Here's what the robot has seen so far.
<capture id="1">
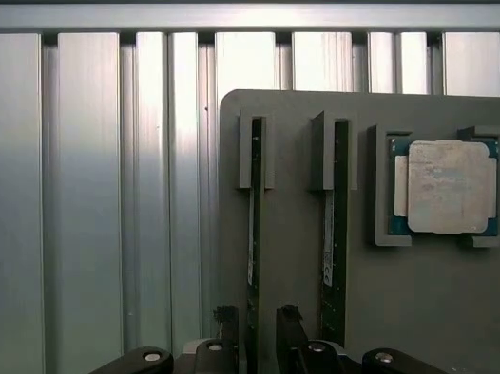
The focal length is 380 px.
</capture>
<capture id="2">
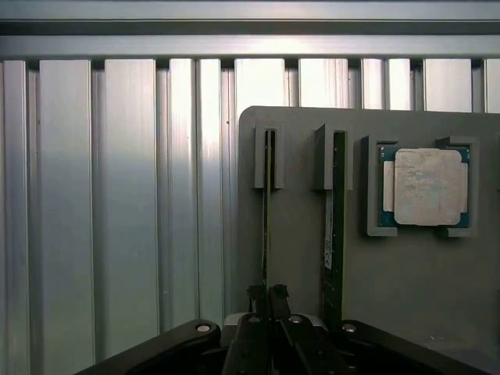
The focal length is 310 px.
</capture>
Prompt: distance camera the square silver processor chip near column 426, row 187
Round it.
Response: Approximately 0.17 metres.

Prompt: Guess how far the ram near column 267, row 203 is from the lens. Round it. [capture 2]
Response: Maybe 0.17 metres.

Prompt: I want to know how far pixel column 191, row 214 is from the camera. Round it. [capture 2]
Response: Approximately 0.19 metres.

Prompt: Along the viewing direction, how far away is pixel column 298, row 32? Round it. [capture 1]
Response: I'd say 0.20 metres.

